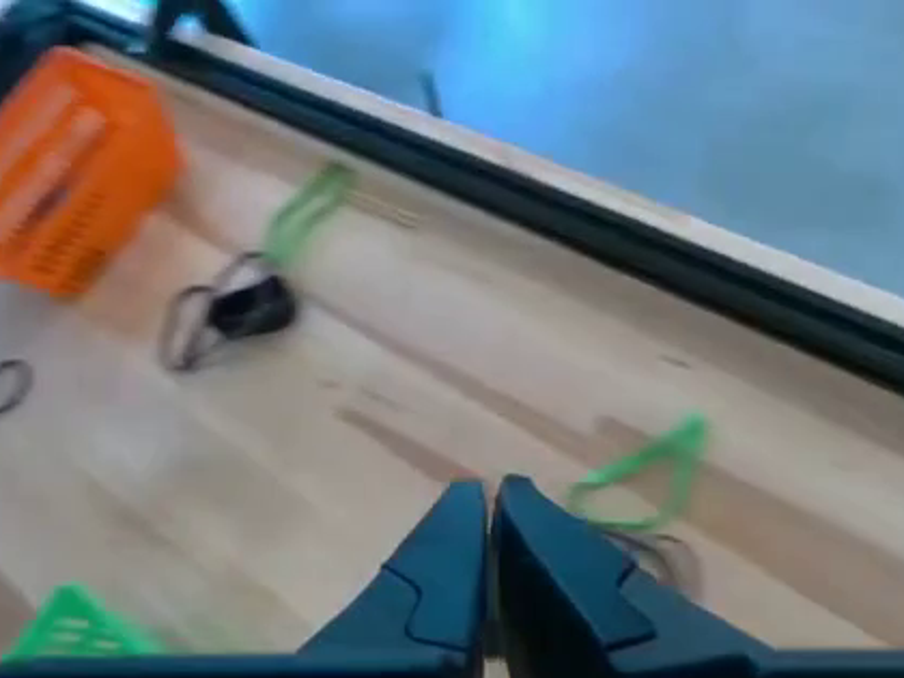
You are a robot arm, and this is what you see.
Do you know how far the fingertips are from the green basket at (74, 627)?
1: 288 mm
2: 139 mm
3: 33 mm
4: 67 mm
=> 1
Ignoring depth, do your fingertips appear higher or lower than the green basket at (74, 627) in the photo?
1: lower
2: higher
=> 2
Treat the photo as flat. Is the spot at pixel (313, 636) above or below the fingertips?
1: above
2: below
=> 2
